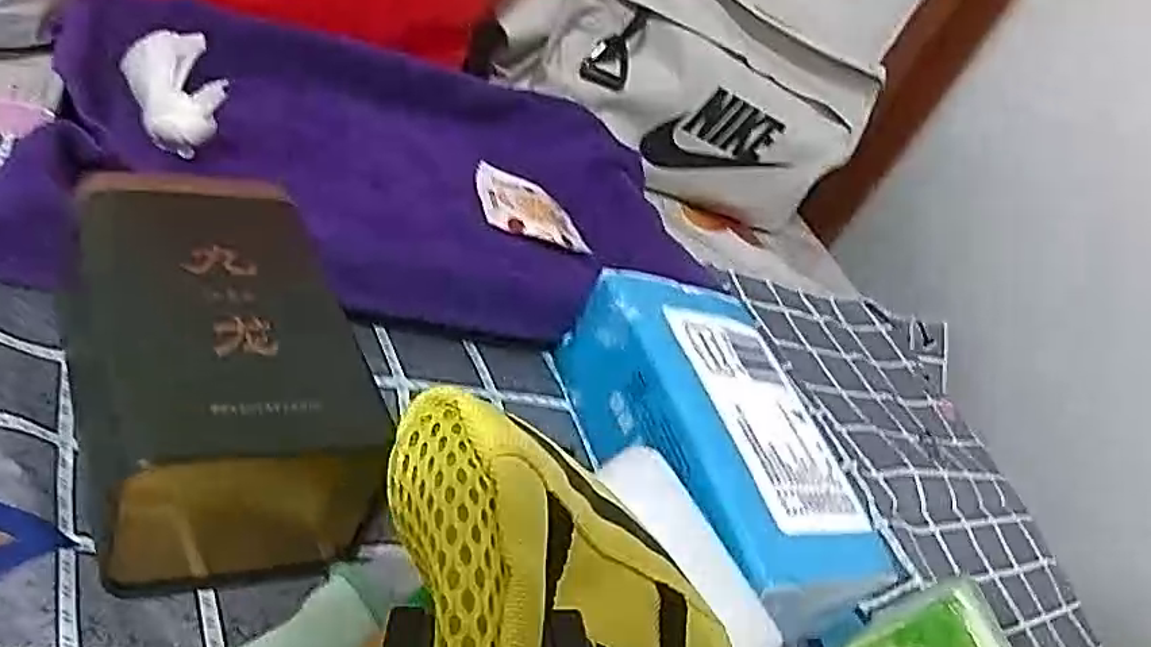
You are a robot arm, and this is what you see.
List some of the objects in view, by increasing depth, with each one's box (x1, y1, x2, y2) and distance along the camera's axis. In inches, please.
- dark green box: [59, 174, 393, 592], 7.9 in
- blue tissue pack: [555, 270, 898, 646], 12.7 in
- crumpled white tissue: [122, 30, 228, 159], 14.1 in
- small white packet: [476, 161, 590, 254], 18.1 in

